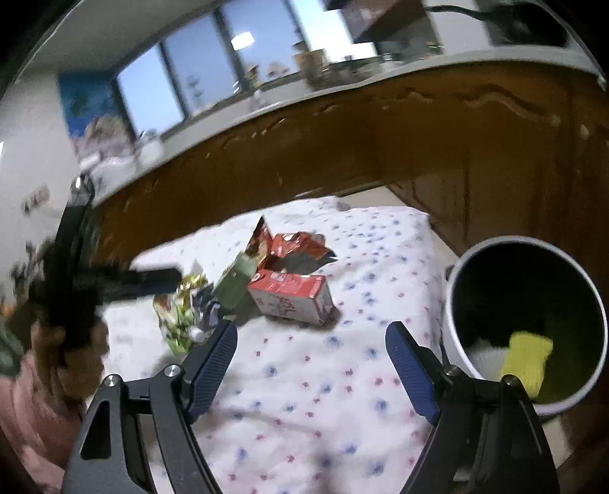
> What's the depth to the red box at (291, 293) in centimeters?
22.8
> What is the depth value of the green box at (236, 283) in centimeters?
25.9
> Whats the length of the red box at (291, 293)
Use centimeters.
9.2
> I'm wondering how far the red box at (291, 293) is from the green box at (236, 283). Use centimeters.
7.3
